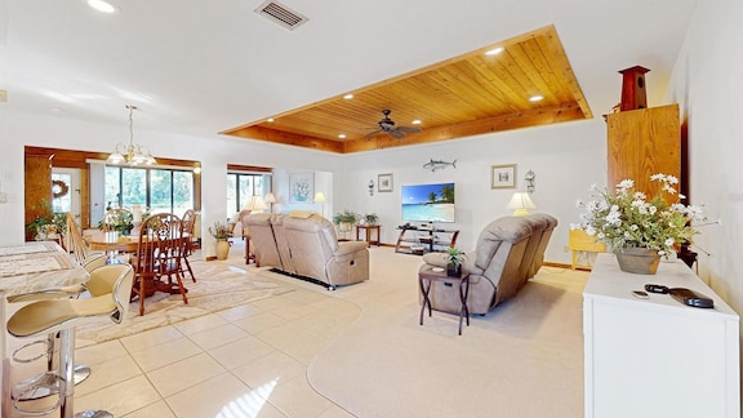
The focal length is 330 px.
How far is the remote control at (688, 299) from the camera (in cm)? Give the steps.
Edge pixels: (668, 290), (714, 307)
Physical span across the view ≈ 17.2 cm
Apparent span = √((714 − 668)² + (307 − 290)²) = 49 px
Distance from the camera = focal length × physical span / apparent span = 330 × 17.2 / 49 = 115.8 cm
